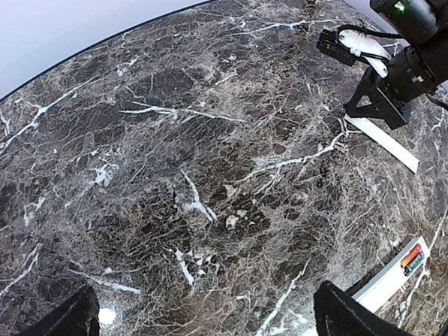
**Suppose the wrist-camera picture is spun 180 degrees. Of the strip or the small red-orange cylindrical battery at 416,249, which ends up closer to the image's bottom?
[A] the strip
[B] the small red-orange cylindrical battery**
A

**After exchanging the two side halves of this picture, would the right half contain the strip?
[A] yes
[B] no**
B

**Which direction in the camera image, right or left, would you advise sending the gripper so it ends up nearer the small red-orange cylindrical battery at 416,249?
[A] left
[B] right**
B

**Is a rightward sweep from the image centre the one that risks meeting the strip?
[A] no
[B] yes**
B

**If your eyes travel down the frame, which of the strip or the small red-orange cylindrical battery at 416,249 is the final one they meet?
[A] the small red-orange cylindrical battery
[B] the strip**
A

